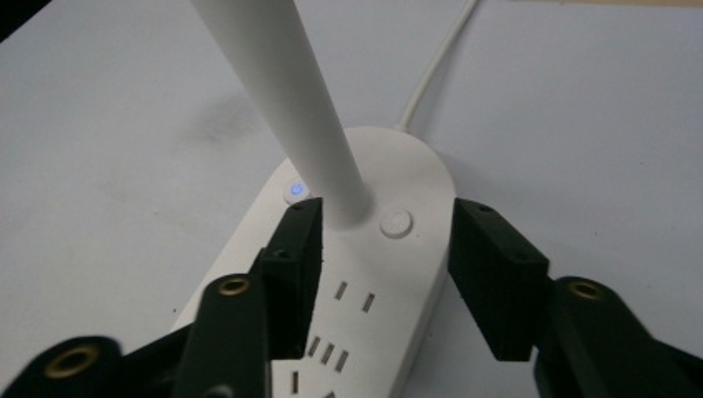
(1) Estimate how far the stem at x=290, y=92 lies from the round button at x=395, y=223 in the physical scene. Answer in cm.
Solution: About 7.8 centimeters
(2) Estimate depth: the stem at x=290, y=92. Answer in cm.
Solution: About 10.0 centimeters
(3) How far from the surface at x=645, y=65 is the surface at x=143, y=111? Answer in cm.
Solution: About 35.8 centimeters
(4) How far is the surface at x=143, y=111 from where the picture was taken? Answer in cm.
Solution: About 30.3 centimeters
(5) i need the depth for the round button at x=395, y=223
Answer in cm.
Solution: About 15.7 centimeters
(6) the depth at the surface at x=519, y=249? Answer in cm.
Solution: About 7.4 centimeters
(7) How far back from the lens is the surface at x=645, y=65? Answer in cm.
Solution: About 20.5 centimeters
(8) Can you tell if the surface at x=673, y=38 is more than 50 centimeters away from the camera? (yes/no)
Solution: No
